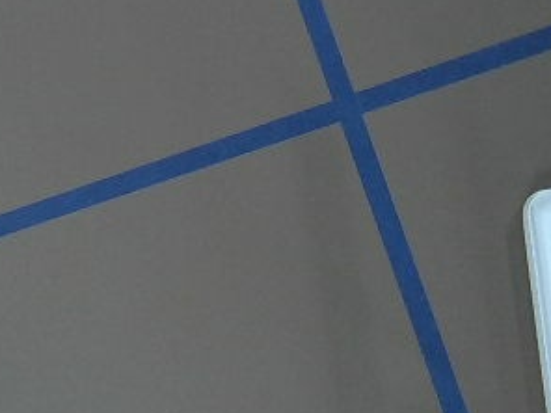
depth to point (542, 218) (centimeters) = 39.1
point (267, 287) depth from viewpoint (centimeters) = 39.0
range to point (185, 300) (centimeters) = 38.9
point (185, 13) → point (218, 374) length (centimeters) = 16.3
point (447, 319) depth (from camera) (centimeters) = 39.3
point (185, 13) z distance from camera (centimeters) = 38.6
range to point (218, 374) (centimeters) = 39.0
